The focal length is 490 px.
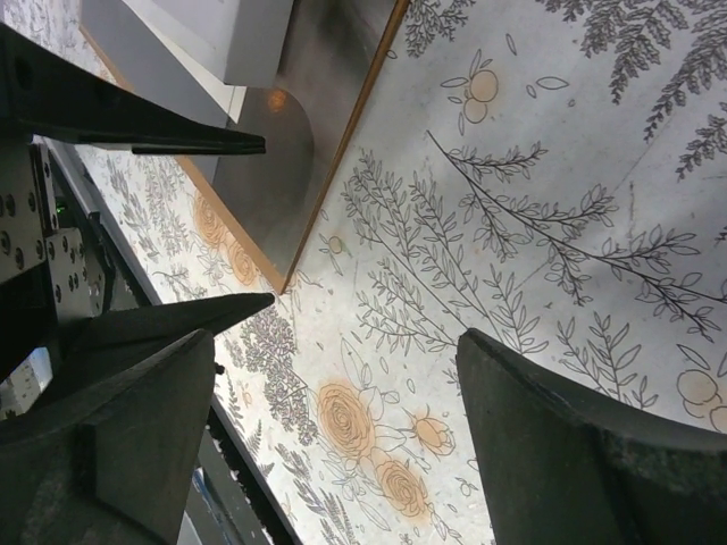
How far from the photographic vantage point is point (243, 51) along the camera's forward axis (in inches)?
7.88

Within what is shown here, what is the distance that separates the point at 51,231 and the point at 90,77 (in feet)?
0.214

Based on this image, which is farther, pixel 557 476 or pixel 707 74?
pixel 707 74

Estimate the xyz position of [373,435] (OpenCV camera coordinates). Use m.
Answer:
(0.004, 0.077, 0.230)

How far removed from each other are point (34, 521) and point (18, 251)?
0.328ft

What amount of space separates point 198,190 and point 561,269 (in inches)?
8.90

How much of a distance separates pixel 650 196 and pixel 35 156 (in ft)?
0.664

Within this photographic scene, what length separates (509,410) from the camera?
10.5cm

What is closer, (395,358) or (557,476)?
(557,476)

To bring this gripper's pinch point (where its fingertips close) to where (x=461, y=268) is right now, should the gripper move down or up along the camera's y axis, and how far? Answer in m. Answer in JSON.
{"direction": "up", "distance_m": 0.021}

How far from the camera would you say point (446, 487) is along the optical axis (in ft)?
0.667

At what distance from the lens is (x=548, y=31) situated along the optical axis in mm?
141

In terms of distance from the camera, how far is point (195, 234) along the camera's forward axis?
1.031 ft

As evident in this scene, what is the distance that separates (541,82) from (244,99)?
5.98 inches

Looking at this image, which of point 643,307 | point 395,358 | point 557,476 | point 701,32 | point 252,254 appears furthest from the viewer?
point 252,254

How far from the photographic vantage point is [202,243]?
310mm

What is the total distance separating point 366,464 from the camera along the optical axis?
23.8 cm

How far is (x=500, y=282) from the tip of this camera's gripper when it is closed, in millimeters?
60

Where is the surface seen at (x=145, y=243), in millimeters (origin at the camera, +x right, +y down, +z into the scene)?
(-171, -23, 377)

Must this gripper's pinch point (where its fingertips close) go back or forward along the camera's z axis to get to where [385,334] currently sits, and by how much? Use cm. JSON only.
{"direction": "forward", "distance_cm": 6.2}

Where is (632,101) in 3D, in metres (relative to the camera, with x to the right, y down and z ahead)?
(0.069, -0.044, 0.130)

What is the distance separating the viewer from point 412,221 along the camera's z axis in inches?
7.41

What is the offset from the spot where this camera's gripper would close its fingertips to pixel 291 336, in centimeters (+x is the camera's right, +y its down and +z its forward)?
(-3.0, 1.4, 11.1)

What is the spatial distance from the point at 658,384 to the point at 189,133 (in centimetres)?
16.9

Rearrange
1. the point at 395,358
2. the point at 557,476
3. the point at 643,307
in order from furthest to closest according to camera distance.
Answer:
the point at 395,358 > the point at 643,307 > the point at 557,476

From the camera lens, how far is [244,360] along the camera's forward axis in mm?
301
